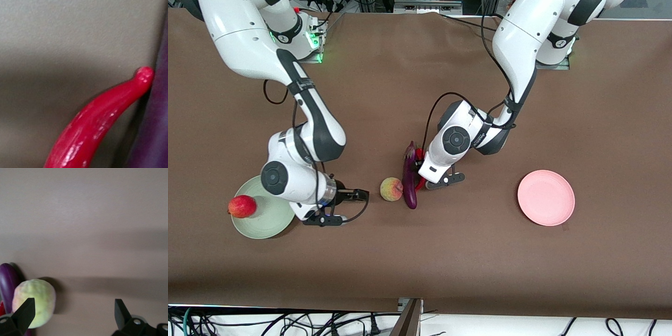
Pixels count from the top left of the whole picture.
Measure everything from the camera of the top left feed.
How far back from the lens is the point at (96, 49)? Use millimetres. roughly 155 mm
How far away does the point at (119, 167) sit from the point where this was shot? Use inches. roughly 7.0 in
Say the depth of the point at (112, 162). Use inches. roughly 6.9 in
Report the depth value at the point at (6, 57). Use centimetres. roughly 14.2 cm
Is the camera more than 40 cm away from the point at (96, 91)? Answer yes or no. no
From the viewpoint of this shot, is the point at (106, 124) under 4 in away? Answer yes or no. no
